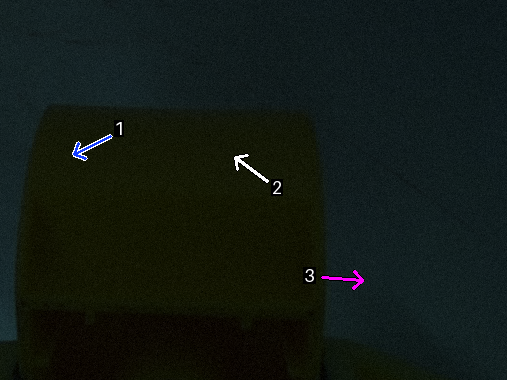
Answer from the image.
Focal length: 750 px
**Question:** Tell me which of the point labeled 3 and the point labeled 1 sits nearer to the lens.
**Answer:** Closer: the point labeled 1

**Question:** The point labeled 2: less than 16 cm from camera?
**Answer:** yes

